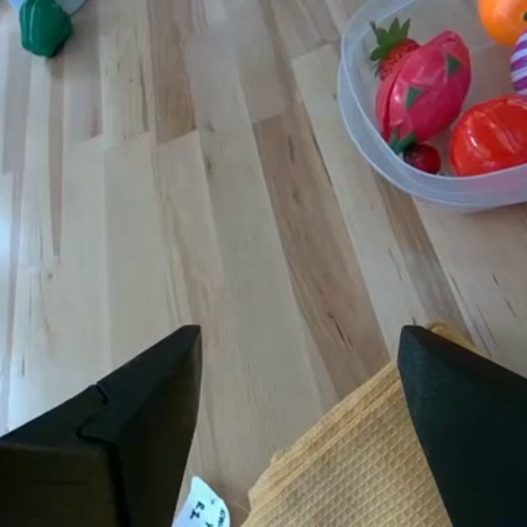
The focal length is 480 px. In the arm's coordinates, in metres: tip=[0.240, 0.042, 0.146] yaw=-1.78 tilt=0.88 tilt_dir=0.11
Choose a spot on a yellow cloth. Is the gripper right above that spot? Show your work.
Yellow cloth: at (349, 477)
Going straight down, the gripper lands at: (387, 427)
Offset right in the image: about -0.021 m
Offset up in the image: about -0.020 m
Image right, in the arm's axes = (cos(yaw), sin(yaw)) = (cos(-1.78), sin(-1.78)) = (-0.208, -0.978)
Image up, in the arm's axes = (-sin(yaw), cos(yaw)) = (0.978, -0.208)
Move = offset right * image right + offset up * image up = -0.021 * (-0.208, -0.978) + (-0.020) * (0.978, -0.208) = (-0.015, 0.025) m
Target = tip + move = (0.240, 0.042) + (-0.015, 0.025) = (0.225, 0.067) m
Distance to move = sqrt((-0.015)^2 + 0.025^2) = 0.029 m
Lined up (within 0.02 m)? 0.029 >= 0.02, so no
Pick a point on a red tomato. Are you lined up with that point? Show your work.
Red tomato: at (505, 133)
Going straight down, the gripper lands at: (387, 427)
Offset right in the image: about 0.078 m
Offset up in the image: about 0.145 m
Image right, in the arm's axes = (cos(yaw), sin(yaw)) = (cos(-1.78), sin(-1.78)) = (-0.208, -0.978)
Image up, in the arm's axes = (-sin(yaw), cos(yaw)) = (0.978, -0.208)
Move = offset right * image right + offset up * image up = 0.078 * (-0.208, -0.978) + 0.145 * (0.978, -0.208) = (0.126, -0.106) m
Target = tip + move = (0.240, 0.042) + (0.126, -0.106) = (0.366, -0.064) m
Distance to move = sqrt(0.126^2 + (-0.106)^2) = 0.165 m
Lined up (within 0.02 m)? 0.165 >= 0.02, so no
